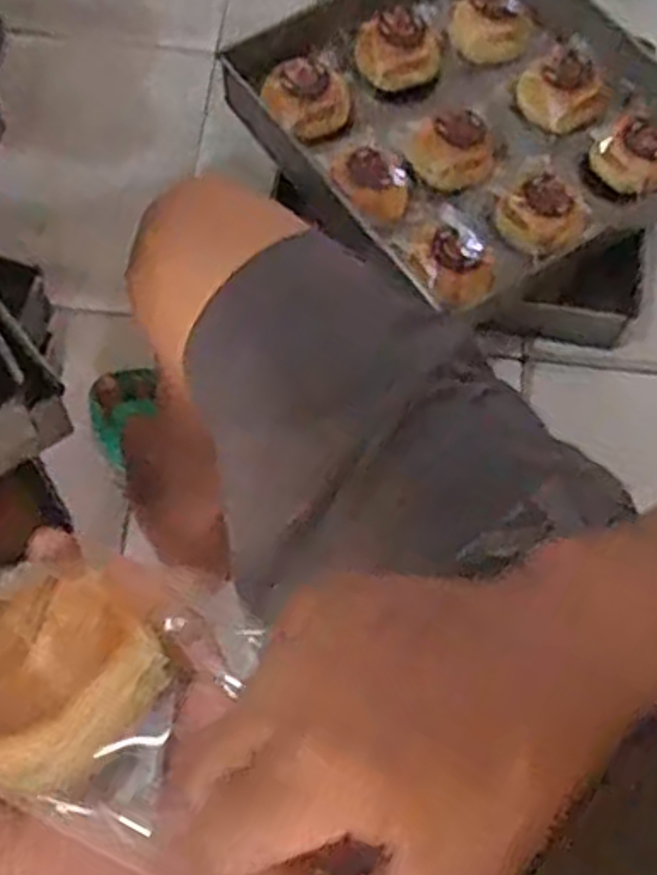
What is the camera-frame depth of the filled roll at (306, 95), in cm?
108.1
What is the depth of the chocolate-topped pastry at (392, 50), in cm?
111.4
